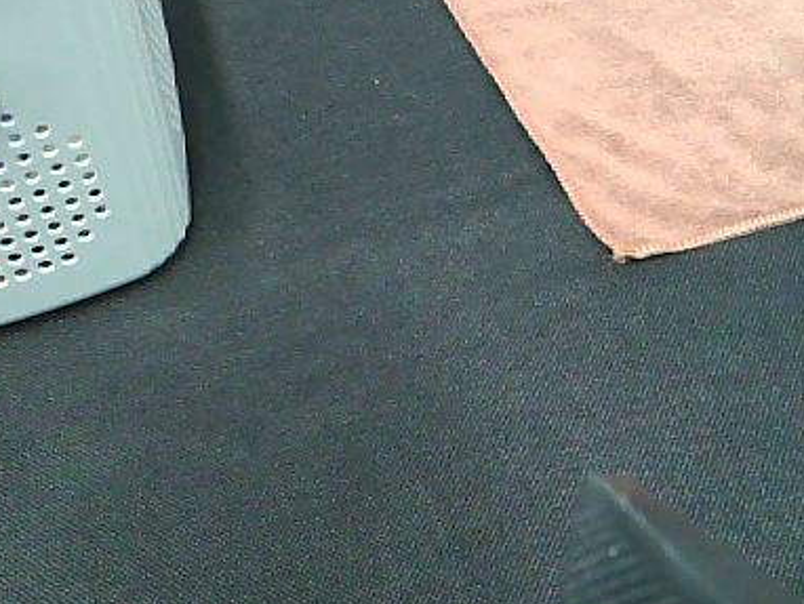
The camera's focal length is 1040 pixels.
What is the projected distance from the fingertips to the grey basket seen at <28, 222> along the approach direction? 30.3 cm along the approach axis.
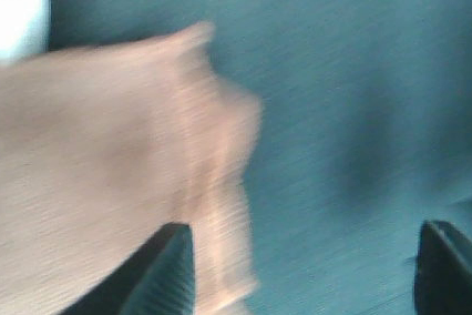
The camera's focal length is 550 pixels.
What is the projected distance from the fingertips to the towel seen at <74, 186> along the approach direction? 6.2 cm along the approach axis.
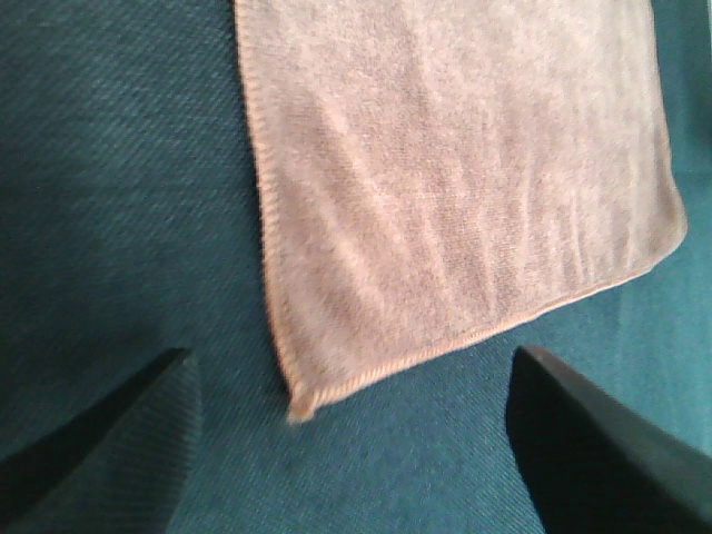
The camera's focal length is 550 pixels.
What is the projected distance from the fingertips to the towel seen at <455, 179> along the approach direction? 12.0 cm along the approach axis.
